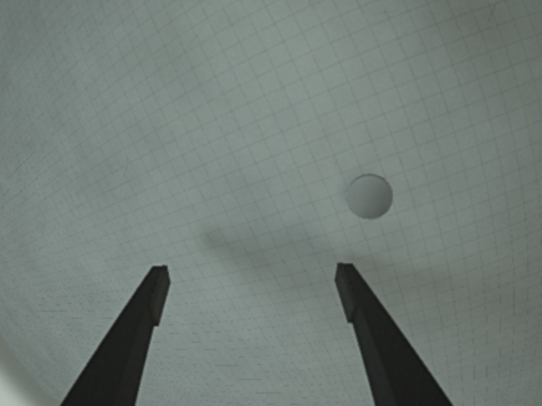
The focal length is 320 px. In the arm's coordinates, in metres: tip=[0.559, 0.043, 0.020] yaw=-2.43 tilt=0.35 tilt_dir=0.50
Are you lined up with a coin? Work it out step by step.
Coin: at (369, 196)
Where the gripper would land: (266, 249)
Gap right in the picture ~ 0.048 m
Gap up in the picture ~ 0.036 m
Picture right, in the arm's axes = (cos(yaw), sin(yaw)) = (cos(-2.43), sin(-2.43)) = (-0.757, -0.653)
Picture up, in the arm's axes = (-sin(yaw), cos(yaw)) = (0.653, -0.757)
Move = gap right * picture right + gap up * picture up = 0.048 * (-0.757, -0.653) + 0.036 * (0.653, -0.757) = (-0.013, -0.059) m
Goal = tip + move = (0.559, 0.043) + (-0.013, -0.059) = (0.546, -0.016) m
Distance to move = sqrt((-0.013)**2 + (-0.059)**2) = 0.060 m
Lined up (within 0.02 m)? 0.060 >= 0.02, so no
